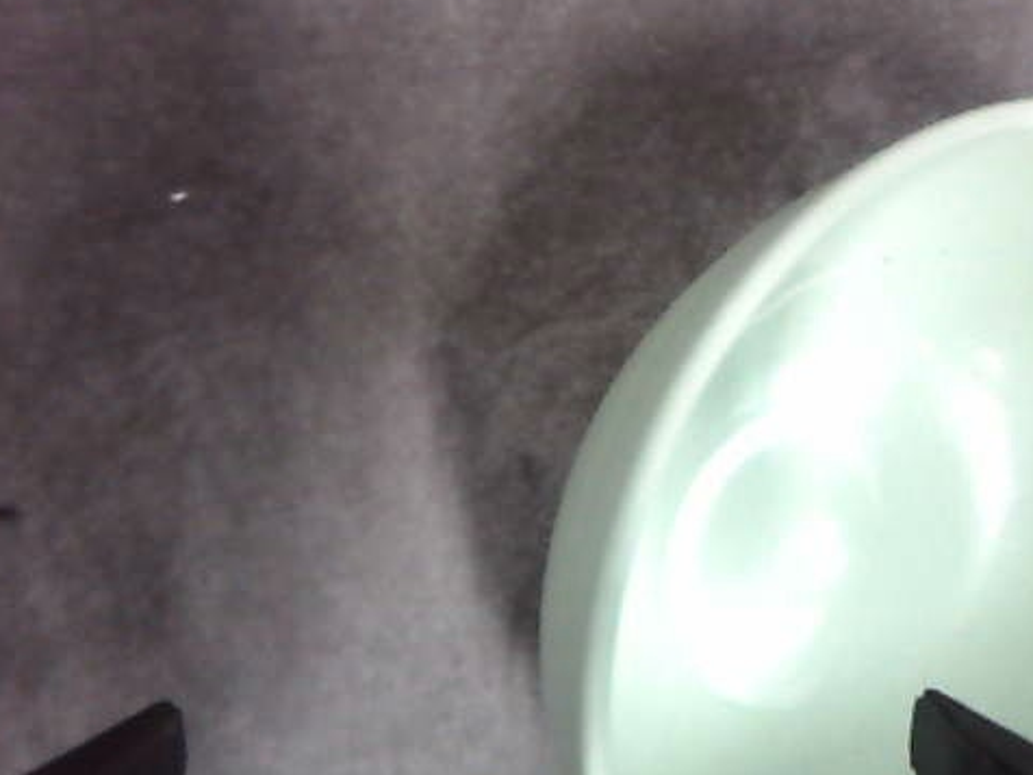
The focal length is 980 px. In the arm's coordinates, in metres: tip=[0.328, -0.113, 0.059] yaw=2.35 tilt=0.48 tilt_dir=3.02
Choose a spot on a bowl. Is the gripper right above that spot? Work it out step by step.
Bowl: at (884, 574)
Where the gripper would land: (560, 723)
Gap right in the picture: about 0.073 m
Gap up in the picture: about 0.010 m
Picture right, in the arm's axes = (cos(yaw), sin(yaw)) = (cos(2.35), sin(2.35)) = (-0.703, 0.711)
Picture up, in the arm's axes = (-sin(yaw), cos(yaw)) = (-0.711, -0.703)
Move = gap right * picture right + gap up * picture up = 0.073 * (-0.703, 0.711) + 0.010 * (-0.711, -0.703) = (-0.058, 0.045) m
Goal = tip + move = (0.328, -0.113) + (-0.058, 0.045) = (0.270, -0.068) m
Distance to move = sqrt((-0.058)^2 + 0.045^2) = 0.073 m
Lined up (within 0.02 m)? 0.073 >= 0.02, so no
